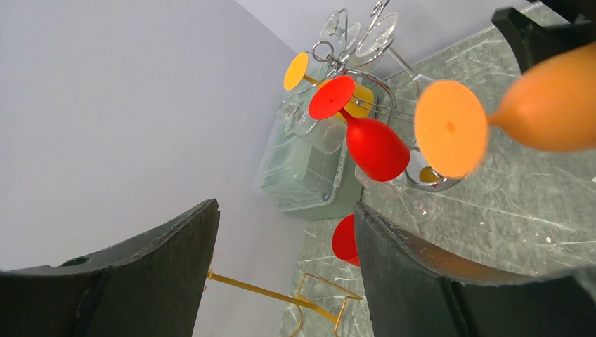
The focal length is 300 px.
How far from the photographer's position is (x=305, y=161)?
26.56 inches

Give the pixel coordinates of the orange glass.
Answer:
(555, 98)

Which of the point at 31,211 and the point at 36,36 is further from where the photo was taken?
the point at 36,36

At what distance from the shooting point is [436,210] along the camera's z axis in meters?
0.595

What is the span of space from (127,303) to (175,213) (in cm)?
66.1

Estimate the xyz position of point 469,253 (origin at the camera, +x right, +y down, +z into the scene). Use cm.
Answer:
(29.2, 14.0, 51.1)

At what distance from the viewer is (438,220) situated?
1.905 feet

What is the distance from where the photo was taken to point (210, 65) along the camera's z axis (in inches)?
31.69

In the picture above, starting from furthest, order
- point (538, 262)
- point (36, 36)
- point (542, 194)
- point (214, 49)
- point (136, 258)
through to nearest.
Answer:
point (214, 49)
point (36, 36)
point (542, 194)
point (538, 262)
point (136, 258)

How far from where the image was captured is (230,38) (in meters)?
0.856

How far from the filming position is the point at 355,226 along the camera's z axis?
0.144 m

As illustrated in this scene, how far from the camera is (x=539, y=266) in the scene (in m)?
0.430

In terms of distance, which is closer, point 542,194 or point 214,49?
point 542,194

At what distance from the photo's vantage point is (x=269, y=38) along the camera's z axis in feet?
3.101

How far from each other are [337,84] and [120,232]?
52.2 cm

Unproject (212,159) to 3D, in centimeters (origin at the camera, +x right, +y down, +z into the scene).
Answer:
(-21.2, -2.9, 76.1)

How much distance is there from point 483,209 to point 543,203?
0.280 ft

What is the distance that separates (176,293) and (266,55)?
36.14 inches
